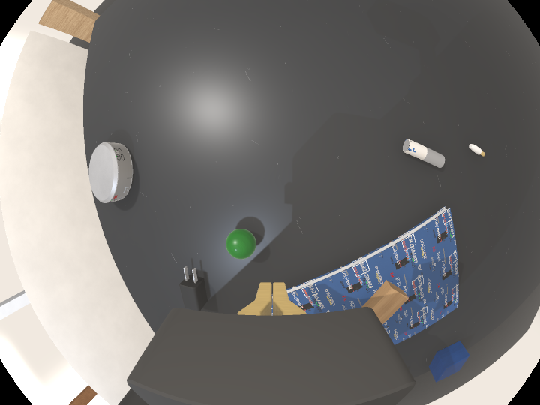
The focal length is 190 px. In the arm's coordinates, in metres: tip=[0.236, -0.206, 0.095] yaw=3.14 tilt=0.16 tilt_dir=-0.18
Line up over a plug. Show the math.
Plug: pixel (193, 290)
Spot straight below the gripper: (282, 255)
Offset right in the image ≈ -0.100 m
Offset up in the image ≈ -0.043 m
Image right, in the arm's axes = (cos(yaw), sin(yaw)) = (cos(3.14), sin(3.14)) = (-1.000, 0.002)
Image up, in the arm's axes = (-sin(yaw), cos(yaw)) = (-0.002, -1.000)
Move = offset right · image right + offset up · image up = -0.100 · (-1.000, 0.002) + (-0.043) · (-0.002, -1.000) = (0.100, 0.043) m
New position = tip + move = (0.236, -0.206) + (0.100, 0.043) = (0.336, -0.163) m
Length of the move = √(0.100² + 0.043²) = 0.109 m
Already lined up (within 0.02 m)? 0.109 ≥ 0.02, so no
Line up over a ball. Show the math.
Ball: pixel (241, 244)
Spot straight below the gripper: (282, 255)
Offset right in the image ≈ -0.035 m
Offset up in the image ≈ 0.023 m
Image right, in the arm's axes = (cos(yaw), sin(yaw)) = (cos(3.14), sin(3.14)) = (-1.000, 0.002)
Image up, in the arm's axes = (-sin(yaw), cos(yaw)) = (-0.002, -1.000)
Move = offset right · image right + offset up · image up = -0.035 · (-1.000, 0.002) + 0.023 · (-0.002, -1.000) = (0.035, -0.023) m
New position = tip + move = (0.236, -0.206) + (0.035, -0.023) = (0.271, -0.229) m
Length of the move = √(0.035² + (-0.023)²) = 0.042 m
Already lined up (within 0.02 m)? 0.042 ≥ 0.02, so no
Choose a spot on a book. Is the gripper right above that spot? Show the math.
Book: pixel (401, 265)
Spot straight below the gripper: (282, 255)
Offset right in the image ≈ 0.132 m
Offset up in the image ≈ -0.009 m
Image right, in the arm's axes = (cos(yaw), sin(yaw)) = (cos(3.14), sin(3.14)) = (-1.000, 0.002)
Image up, in the arm's axes = (-sin(yaw), cos(yaw)) = (-0.002, -1.000)
Move = offset right · image right + offset up · image up = 0.132 · (-1.000, 0.002) + (-0.009) · (-0.002, -1.000) = (-0.132, 0.009) m
New position = tip + move = (0.236, -0.206) + (-0.132, 0.009) = (0.104, -0.197) m
Length of the move = √((-0.132)² + 0.009²) = 0.132 m
Lined up (within 0.02 m)? 0.132 ≥ 0.02, so no
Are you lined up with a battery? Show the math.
Battery: pixel (423, 153)
Spot straight below the gripper: (282, 255)
Offset right in the image ≈ 0.144 m
Offset up in the image ≈ 0.109 m
Image right, in the arm's axes = (cos(yaw), sin(yaw)) = (cos(3.14), sin(3.14)) = (-1.000, 0.002)
Image up, in the arm's axes = (-sin(yaw), cos(yaw)) = (-0.002, -1.000)
Move = offset right · image right + offset up · image up = 0.144 · (-1.000, 0.002) + 0.109 · (-0.002, -1.000) = (-0.144, -0.109) m
New position = tip + move = (0.236, -0.206) + (-0.144, -0.109) = (0.092, -0.315) m
Length of the move = √((-0.144)² + (-0.109)²) = 0.181 m
Lined up (within 0.02 m)? 0.181 ≥ 0.02, so no
